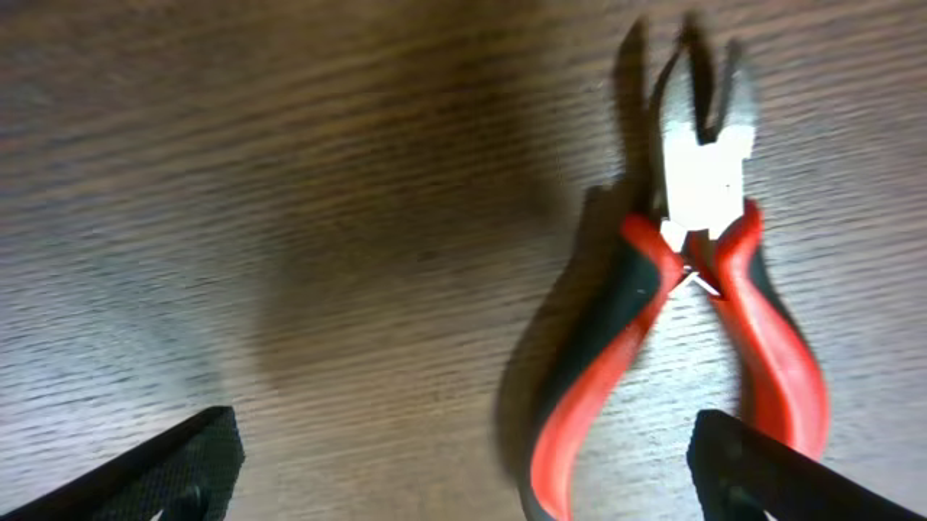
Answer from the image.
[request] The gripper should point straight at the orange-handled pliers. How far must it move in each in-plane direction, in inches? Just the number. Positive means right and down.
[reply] (+1.7, -1.8)
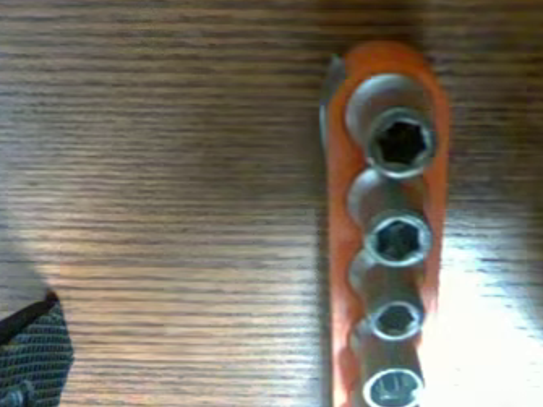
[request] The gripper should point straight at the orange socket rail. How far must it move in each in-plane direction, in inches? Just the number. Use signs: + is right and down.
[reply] (+0.3, -2.0)
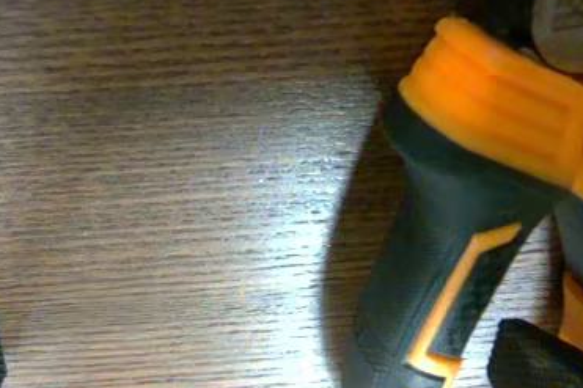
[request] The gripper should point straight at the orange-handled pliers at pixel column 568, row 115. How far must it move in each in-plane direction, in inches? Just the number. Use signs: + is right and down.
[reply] (+1.5, -2.0)
